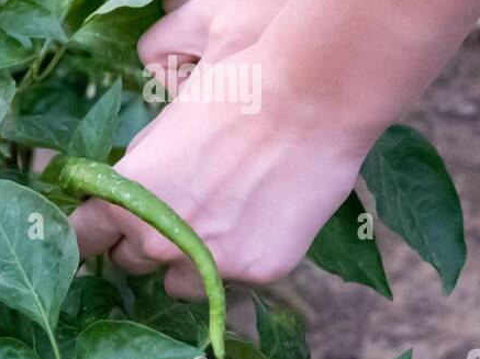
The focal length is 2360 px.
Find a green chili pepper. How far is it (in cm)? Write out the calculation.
Pixel: (155, 219)
Endpoints: (73, 157), (225, 356)
Apparent size = √((225 - 73)² + (356 - 157)²) = 250 px
Real size ≈ 10.4 cm
Depth = focal length × real size / apparent size = 2360 × 10.4 / 250 = 98.2 cm
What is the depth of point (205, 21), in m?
1.078
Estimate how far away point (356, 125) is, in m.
0.996
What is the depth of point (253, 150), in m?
1.003
